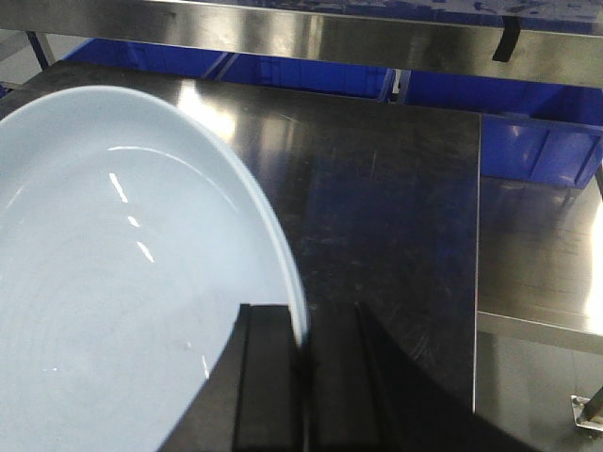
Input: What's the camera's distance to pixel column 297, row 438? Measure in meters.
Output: 0.074m
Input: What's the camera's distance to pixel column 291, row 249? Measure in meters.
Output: 0.409m
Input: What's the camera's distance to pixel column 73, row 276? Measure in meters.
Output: 0.191m
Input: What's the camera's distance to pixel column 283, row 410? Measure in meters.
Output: 0.080m
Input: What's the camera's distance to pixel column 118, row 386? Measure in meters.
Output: 0.174m
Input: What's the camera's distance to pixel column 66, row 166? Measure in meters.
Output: 0.193m
